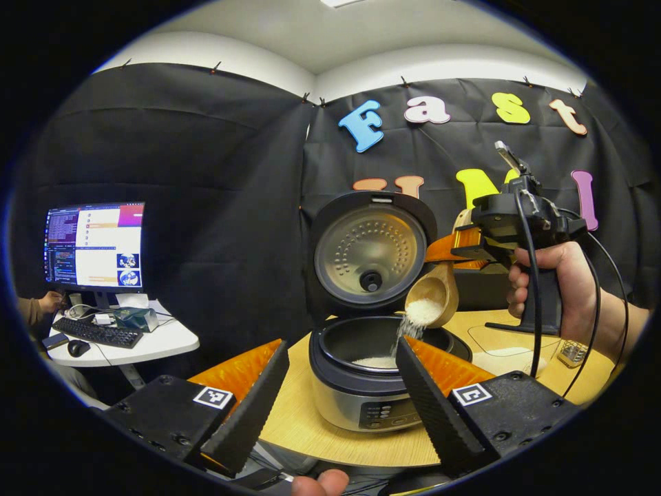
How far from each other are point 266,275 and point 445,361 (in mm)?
929

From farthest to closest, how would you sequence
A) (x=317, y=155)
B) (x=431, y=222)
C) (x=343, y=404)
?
1. (x=317, y=155)
2. (x=431, y=222)
3. (x=343, y=404)

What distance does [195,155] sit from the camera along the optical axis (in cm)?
66.4

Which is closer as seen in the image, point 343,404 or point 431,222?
point 343,404

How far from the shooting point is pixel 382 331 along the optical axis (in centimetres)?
36.5

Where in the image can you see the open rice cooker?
[363,362]

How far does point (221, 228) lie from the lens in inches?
32.33

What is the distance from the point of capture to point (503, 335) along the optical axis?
44.5cm

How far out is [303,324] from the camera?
1.06 meters

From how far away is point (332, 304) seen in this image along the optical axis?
1.202ft

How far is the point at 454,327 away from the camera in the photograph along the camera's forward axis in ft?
1.89

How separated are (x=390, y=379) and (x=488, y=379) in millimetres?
154

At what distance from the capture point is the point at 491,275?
63.3 centimetres

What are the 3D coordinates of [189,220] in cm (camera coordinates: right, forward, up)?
(-55.7, 72.6, 12.2)

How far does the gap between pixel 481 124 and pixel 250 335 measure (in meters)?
1.46

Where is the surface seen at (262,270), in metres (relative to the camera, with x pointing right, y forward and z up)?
(-0.304, 0.936, -0.112)

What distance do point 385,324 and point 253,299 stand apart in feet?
2.33

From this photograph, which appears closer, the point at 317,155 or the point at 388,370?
the point at 388,370
